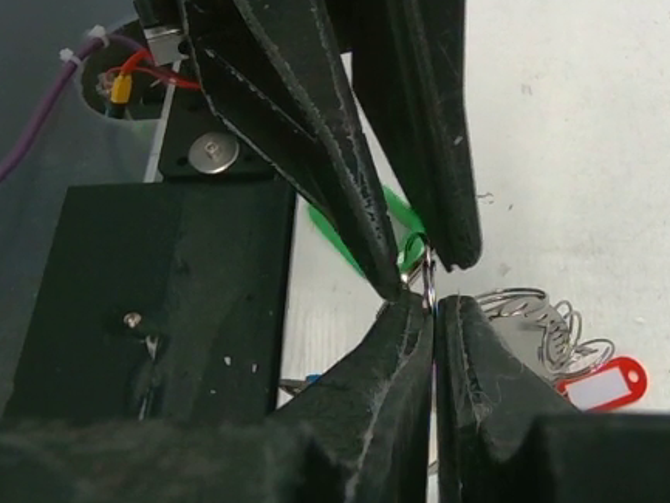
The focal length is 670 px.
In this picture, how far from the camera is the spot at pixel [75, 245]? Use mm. 405 mm, roughly.
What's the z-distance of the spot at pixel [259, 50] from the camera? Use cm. I'd say 17 cm.
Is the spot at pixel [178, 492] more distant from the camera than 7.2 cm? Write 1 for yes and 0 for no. 0
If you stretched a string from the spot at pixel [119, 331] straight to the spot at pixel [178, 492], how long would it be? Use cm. Somewhere around 36 cm.
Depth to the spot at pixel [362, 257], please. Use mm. Estimated at 163 mm.
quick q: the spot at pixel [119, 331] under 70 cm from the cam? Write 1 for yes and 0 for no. 1
